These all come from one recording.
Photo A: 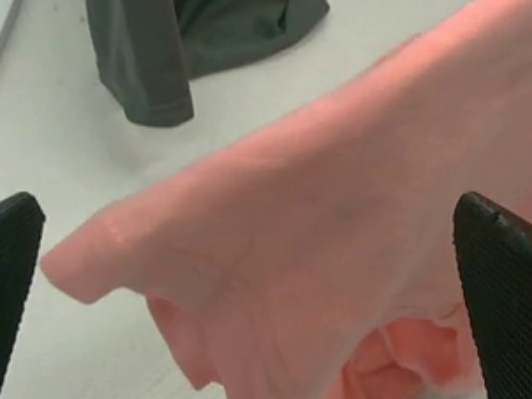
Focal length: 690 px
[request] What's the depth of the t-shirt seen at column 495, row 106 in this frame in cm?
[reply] 15.9 cm
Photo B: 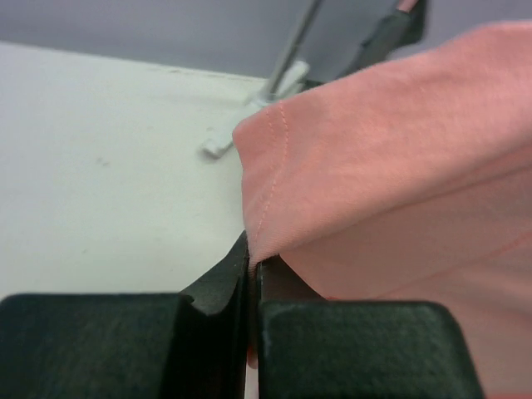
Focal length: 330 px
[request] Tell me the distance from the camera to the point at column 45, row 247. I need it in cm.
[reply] 36.8 cm
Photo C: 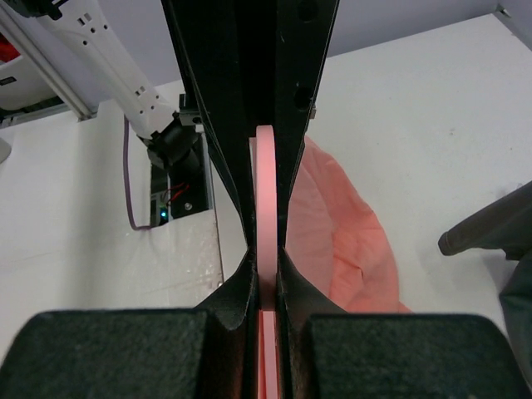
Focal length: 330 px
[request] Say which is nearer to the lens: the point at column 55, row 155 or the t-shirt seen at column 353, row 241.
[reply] the t-shirt seen at column 353, row 241
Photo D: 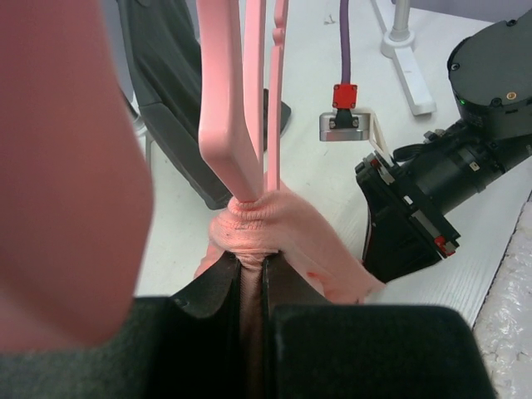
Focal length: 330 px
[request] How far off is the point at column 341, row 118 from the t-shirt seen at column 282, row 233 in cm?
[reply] 17.0 cm
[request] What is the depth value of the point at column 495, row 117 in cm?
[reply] 19.8 cm
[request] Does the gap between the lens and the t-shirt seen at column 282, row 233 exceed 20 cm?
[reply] no
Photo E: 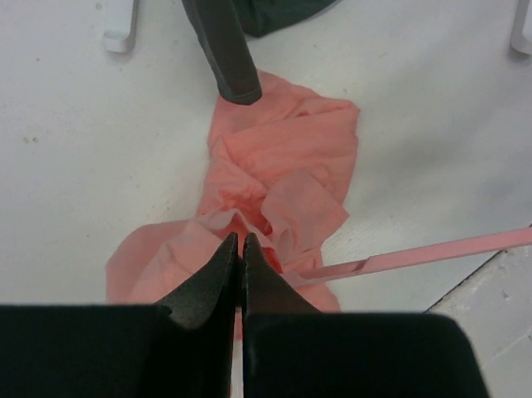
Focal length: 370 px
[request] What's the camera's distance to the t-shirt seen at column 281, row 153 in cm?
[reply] 41.3 cm
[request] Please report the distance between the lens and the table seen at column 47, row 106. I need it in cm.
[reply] 43.3 cm
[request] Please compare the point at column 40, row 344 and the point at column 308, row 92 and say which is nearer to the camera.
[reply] the point at column 40, row 344
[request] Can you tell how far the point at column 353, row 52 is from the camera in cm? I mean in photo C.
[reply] 76.3 cm
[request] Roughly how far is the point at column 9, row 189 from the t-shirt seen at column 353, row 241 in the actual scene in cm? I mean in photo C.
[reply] 74.4 cm
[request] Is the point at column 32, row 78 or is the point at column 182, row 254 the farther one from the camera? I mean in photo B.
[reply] the point at column 32, row 78
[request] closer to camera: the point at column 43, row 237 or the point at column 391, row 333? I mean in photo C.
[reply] the point at column 391, row 333
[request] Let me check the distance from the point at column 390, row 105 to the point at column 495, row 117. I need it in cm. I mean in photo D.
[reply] 36.9 cm
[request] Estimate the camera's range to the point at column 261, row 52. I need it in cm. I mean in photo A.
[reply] 57.5 cm
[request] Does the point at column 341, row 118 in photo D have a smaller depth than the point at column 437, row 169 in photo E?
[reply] yes
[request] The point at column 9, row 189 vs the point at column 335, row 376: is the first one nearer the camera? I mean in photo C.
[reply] no
